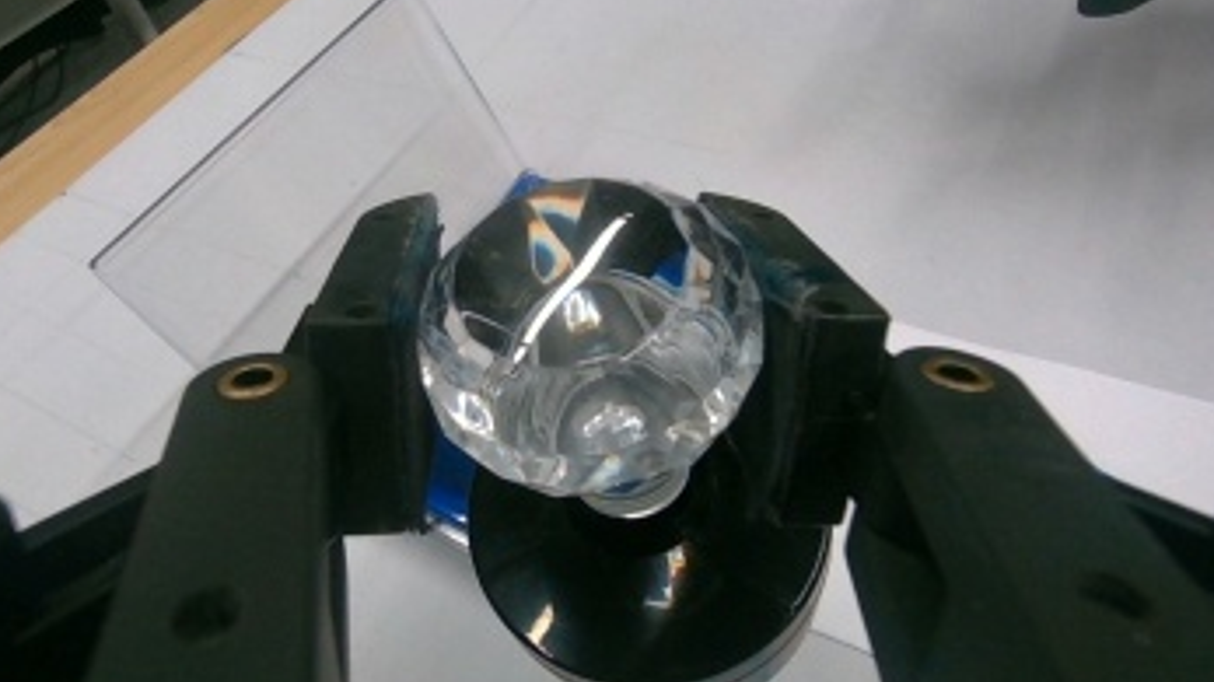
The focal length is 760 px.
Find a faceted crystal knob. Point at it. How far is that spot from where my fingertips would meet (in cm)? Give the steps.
Where the fingertips would meet: pixel (562, 275), depth ≈ 10.8 cm
Faceted crystal knob: pixel (617, 396), depth ≈ 8.4 cm
Forward = object depth − fingertip depth = 8.4 − 10.8 = -2.4 cm
Right of the fingertips ≈ 0.5 cm
Down from the fingertips ≈ 1.4 cm
Total distance = √(forward² + right² + down²) = √((-2.4)² + 0.5² + 1.4²) = 2.8 cm
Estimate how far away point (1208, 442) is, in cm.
20.7
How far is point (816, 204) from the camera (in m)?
0.285
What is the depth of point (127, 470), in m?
0.258
